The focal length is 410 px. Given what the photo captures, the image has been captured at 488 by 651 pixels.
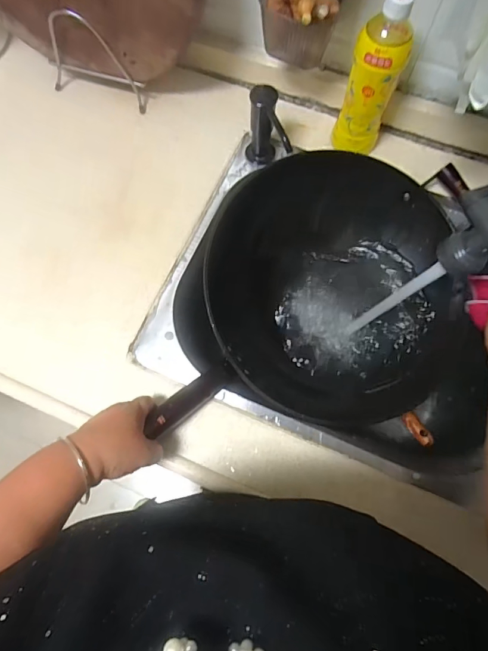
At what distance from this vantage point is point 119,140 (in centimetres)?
64.6

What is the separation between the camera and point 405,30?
0.47 m

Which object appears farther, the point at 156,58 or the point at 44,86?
the point at 44,86

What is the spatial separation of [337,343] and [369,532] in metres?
0.40

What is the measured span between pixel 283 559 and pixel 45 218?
55.6 cm

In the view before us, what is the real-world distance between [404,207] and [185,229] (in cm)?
32.9

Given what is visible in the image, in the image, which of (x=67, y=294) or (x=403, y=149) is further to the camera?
(x=403, y=149)

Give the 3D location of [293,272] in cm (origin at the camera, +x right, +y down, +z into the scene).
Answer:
(7.7, -8.4, 63.9)

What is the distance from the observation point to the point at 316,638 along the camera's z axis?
192mm

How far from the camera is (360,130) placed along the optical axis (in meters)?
0.58

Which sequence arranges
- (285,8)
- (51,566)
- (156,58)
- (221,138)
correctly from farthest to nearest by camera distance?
1. (221,138)
2. (156,58)
3. (285,8)
4. (51,566)

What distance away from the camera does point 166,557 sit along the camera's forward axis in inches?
8.67

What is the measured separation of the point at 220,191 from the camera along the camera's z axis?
62.0 cm

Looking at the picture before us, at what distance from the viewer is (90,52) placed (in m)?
0.61

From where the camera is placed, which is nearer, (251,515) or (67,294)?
(251,515)

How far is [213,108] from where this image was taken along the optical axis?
0.67 metres

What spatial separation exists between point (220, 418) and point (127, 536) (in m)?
0.28

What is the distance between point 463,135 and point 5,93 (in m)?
0.74

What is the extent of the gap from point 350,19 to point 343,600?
682 mm

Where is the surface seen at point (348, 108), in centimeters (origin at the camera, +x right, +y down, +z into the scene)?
(14.5, -30.0, 56.2)

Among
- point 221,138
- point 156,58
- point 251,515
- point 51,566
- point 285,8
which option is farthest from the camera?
point 221,138

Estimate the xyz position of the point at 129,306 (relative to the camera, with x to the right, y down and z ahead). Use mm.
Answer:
(-154, -26, 550)

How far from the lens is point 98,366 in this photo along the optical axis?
523mm
